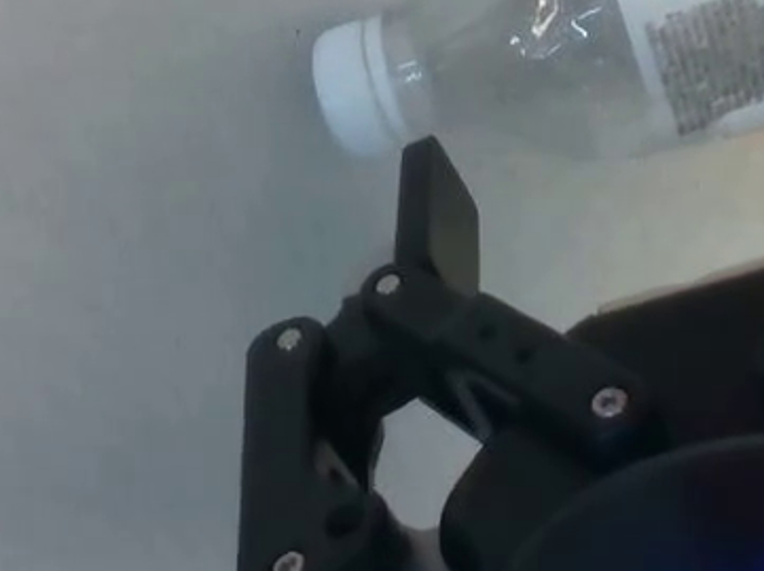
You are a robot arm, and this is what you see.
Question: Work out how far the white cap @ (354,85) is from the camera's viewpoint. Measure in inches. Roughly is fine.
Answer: 11 in

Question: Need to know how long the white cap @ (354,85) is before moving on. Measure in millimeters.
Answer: 30 mm

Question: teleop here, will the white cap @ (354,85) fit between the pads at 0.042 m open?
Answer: yes

